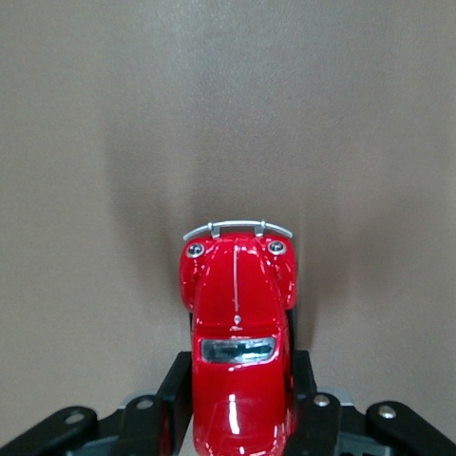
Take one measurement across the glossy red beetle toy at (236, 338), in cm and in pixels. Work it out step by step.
Physical span ≈ 3.5 cm
Endpoints: (192, 338), (289, 338)
Span in pixels = 289 - 192 = 97 px
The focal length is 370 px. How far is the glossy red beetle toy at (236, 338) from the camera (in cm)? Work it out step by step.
Distance from the camera = focal length × physical span / span in pixels = 370 × 3.5 / 97 = 13.4 cm
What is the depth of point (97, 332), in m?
0.160
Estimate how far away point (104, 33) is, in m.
0.138
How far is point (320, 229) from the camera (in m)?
0.152
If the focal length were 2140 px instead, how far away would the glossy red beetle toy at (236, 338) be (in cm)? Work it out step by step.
Distance from the camera = focal length × physical span / span in pixels = 2140 × 3.5 / 97 = 77.2 cm
